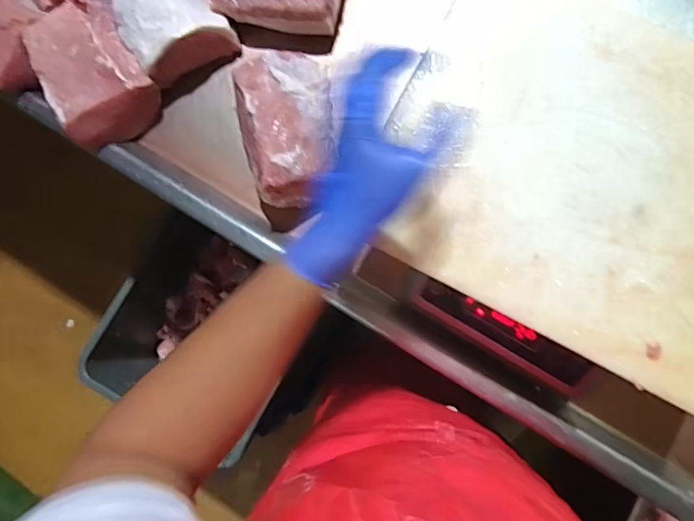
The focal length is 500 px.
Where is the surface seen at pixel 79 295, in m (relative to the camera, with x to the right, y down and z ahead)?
(-0.821, 0.100, 1.632)

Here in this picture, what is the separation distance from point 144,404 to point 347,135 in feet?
0.743

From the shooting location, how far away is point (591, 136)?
0.429 meters

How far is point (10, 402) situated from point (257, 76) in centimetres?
148.5

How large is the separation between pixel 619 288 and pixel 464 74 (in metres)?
0.239

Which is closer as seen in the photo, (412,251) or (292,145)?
(412,251)

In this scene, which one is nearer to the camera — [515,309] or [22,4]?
[515,309]

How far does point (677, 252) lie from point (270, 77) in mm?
441

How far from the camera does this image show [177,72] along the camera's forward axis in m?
0.622

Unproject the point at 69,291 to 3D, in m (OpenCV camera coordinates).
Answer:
(-0.841, 0.087, 1.615)

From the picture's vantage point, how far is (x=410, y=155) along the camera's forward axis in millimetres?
352

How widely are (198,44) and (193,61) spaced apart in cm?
2.2

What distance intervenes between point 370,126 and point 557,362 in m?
0.318

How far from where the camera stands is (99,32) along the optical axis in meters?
0.608

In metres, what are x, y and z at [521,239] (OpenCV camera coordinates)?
(0.157, -0.020, 0.434)

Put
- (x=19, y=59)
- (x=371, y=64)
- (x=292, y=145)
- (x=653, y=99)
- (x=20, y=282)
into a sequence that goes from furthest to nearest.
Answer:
(x=20, y=282) → (x=19, y=59) → (x=292, y=145) → (x=653, y=99) → (x=371, y=64)

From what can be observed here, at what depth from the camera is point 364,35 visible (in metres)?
0.618

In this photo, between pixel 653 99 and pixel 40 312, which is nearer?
pixel 653 99

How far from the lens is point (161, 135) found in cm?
65.6

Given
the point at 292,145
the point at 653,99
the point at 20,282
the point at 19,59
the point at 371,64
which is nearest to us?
the point at 371,64

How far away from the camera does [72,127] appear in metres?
0.598

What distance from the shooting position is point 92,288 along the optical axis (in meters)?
1.633

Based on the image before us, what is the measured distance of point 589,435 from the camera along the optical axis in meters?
0.517
